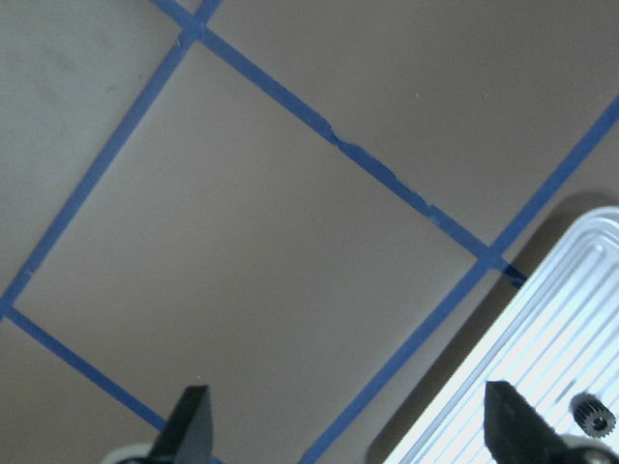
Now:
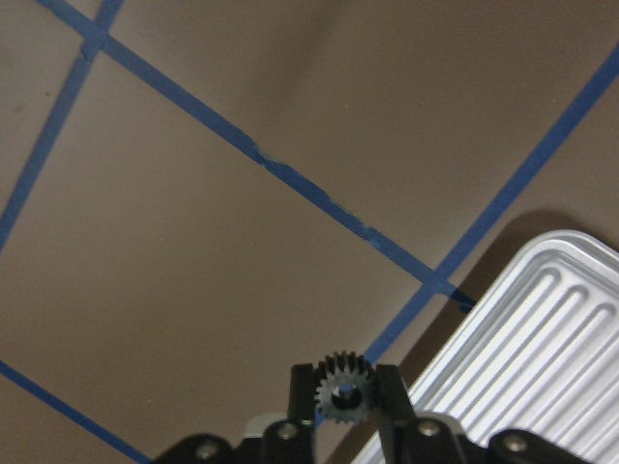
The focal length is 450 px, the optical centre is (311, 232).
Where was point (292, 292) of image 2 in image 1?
[355, 266]
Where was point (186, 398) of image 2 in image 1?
[243, 373]
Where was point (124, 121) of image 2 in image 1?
[211, 103]
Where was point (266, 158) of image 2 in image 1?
[339, 139]
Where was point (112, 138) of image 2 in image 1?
[198, 118]
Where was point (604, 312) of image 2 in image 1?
out of view
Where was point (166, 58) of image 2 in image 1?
[256, 48]
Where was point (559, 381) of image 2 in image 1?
[604, 355]
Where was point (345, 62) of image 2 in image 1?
[416, 55]
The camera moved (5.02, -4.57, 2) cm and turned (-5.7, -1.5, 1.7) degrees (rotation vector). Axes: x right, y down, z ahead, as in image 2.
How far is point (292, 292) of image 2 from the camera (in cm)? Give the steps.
Match in image 1: (355, 266)
Lens distortion: small
Corrected for the turn = (355, 266) rotated by (5.7, 1.5, -1.7) degrees = (367, 220)
Disparity in x = 367 - 292 = 75 px
Pixels from centre = 367 - 311 = 56 px
Depth = (focal length * move right - pixels from centre * move ahead) / disparity = (450 * 5.02 - 56 * 2) / 75 = (2259 - 112) / 75 = 2147 / 75 = 28.6 cm
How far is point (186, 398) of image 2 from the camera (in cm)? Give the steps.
Match in image 1: (243, 373)
Lens distortion: small
Corrected for the turn = (243, 373) rotated by (5.7, 1.5, -1.7) degrees = (260, 326)
Disparity in x = 260 - 186 = 74 px
Pixels from centre = 260 - 311 = -51 px
Depth = (focal length * move right - pixels from centre * move ahead) / disparity = (450 * 5.02 - (-51) * 2) / 74 = (2259 - (-102)) / 74 = 2361 / 74 = 31.9 cm
